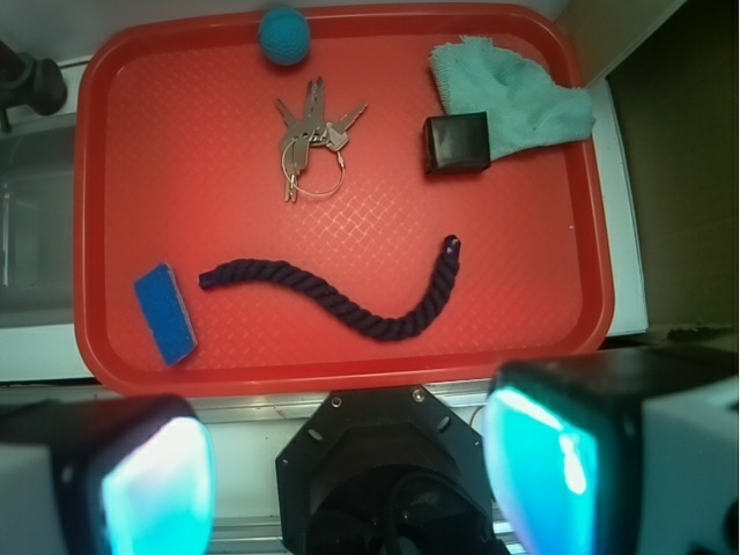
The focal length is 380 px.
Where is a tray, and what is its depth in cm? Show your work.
Location: (152, 174)
Opposite edges: (74, 218), (596, 180)
Apparent size = √((596 - 74)² + (218 - 180)²) = 523 px
True size ≈ 40.2 cm
Depth = focal length × true size / apparent size = 380 × 40.2 / 523 = 29.2 cm
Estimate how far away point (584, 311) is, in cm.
28.9
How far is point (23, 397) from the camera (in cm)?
27.9
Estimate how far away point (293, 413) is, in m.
0.281
